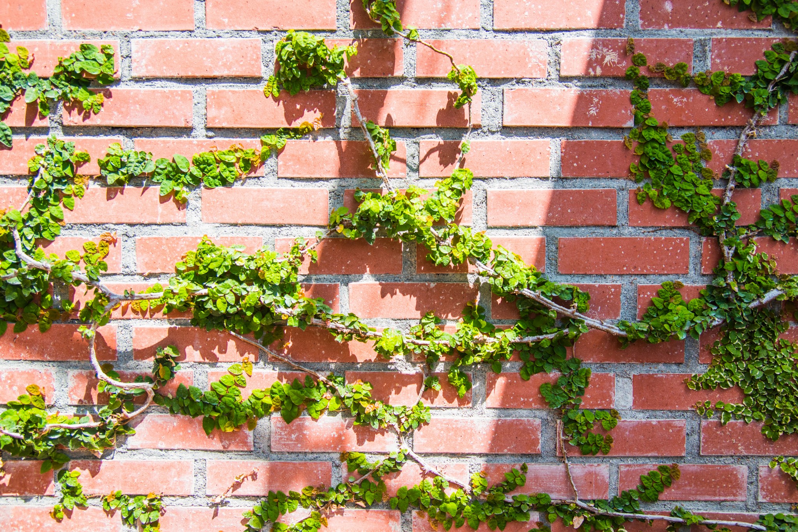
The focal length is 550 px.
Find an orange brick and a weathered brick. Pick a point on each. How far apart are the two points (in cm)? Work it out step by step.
Orange brick: pixel (484, 57), depth ≈ 83.8 cm
Weathered brick: pixel (551, 207), depth ≈ 85.9 cm
Difference in the image plane ≈ 25.0 cm
Depth difference = 85.9 - 83.8 = 2.1 cm
Distance = sqrt(difference in the image plane^2 + depth difference^2) = sqrt(25.0^2 + 2.1^2) = 25.1 cm
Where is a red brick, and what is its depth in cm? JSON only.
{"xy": [617, 55], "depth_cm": 84.3}
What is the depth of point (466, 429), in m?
0.87
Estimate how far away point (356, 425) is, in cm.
87.4
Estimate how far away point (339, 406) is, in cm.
85.7
